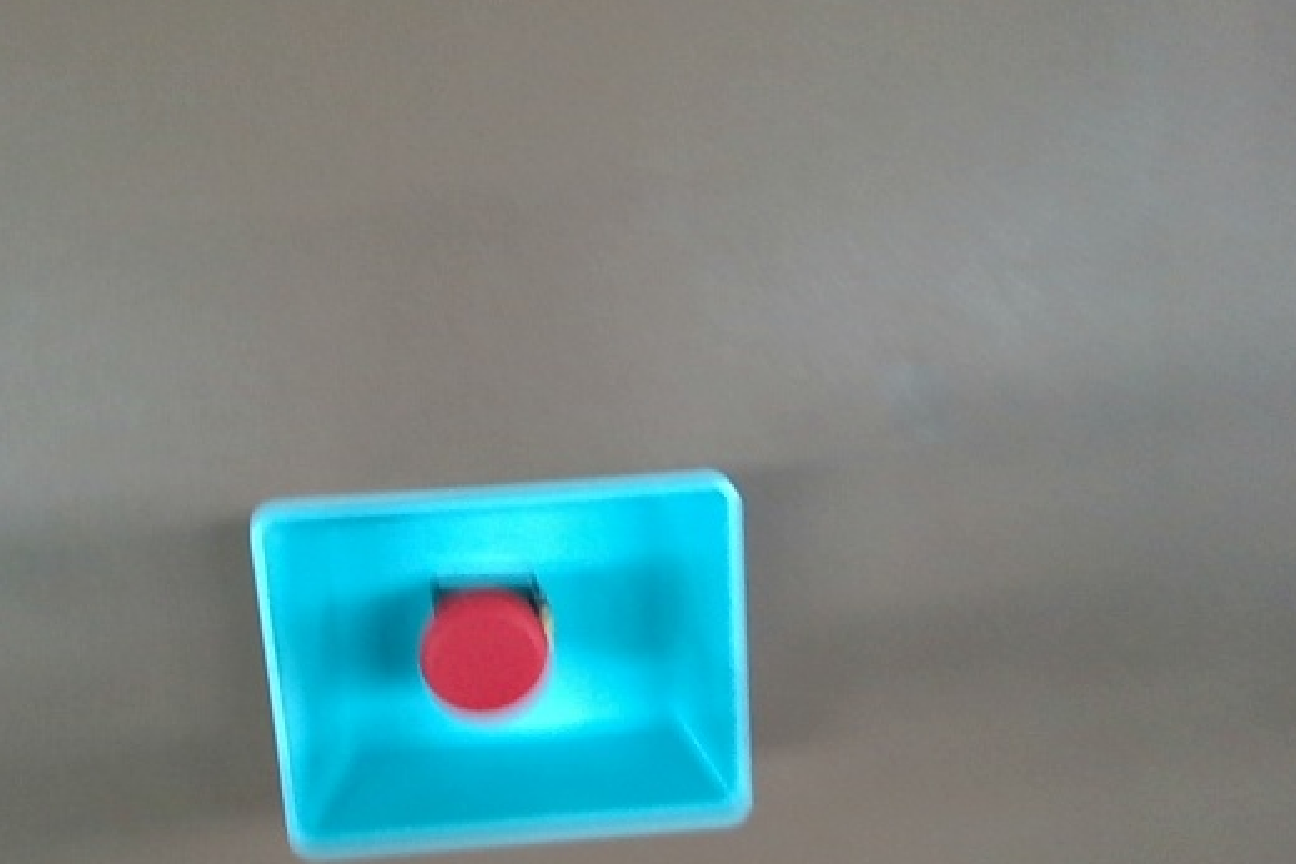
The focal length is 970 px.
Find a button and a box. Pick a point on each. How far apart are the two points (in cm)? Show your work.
Button: pixel (480, 655), depth: about 27.6 cm
Box: pixel (298, 715), depth: about 30.1 cm
Difference across the image: about 6.2 cm
Depth difference = 30.1 - 27.6 = 2.5 cm
Total distance = sqrt(difference across the image^2 + depth difference^2) = sqrt(6.2^2 + 2.5^2) = 6.7 cm
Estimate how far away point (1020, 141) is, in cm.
33.9
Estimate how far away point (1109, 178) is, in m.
0.34
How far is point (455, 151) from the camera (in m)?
0.33
